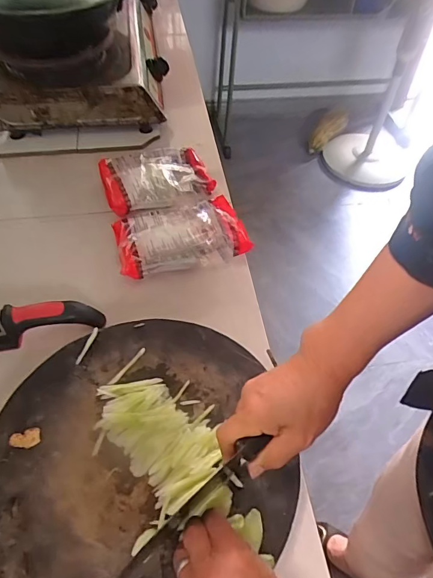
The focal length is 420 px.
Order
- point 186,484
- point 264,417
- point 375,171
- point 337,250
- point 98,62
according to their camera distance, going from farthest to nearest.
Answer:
point 375,171, point 337,250, point 98,62, point 186,484, point 264,417

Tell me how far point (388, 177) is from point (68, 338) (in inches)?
69.83

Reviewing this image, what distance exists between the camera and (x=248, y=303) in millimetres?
630

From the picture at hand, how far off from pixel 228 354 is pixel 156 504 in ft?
0.612

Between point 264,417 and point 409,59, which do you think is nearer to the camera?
point 264,417

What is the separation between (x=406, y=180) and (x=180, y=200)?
1451 mm

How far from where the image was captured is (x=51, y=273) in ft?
2.145

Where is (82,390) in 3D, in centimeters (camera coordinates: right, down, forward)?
(-15.8, 12.0, 49.3)

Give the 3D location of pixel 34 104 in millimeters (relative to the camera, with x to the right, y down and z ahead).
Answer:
(-348, -353, 800)

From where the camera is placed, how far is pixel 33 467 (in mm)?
440

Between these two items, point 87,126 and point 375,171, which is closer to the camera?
point 87,126

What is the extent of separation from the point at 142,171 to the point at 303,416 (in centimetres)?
53.3

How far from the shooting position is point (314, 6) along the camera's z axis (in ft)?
5.054

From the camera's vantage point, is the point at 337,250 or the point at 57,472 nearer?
the point at 57,472

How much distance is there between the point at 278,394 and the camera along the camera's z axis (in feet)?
1.195

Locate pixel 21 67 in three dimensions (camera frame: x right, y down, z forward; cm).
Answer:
(-36.1, -40.8, 77.2)

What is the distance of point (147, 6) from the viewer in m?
1.073

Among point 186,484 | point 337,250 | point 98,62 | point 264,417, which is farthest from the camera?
point 337,250

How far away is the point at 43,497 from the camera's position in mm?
425

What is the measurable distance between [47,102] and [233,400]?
0.672m

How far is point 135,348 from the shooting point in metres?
0.532

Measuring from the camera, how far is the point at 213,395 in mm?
496

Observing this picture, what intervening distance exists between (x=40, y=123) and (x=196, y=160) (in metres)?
0.316
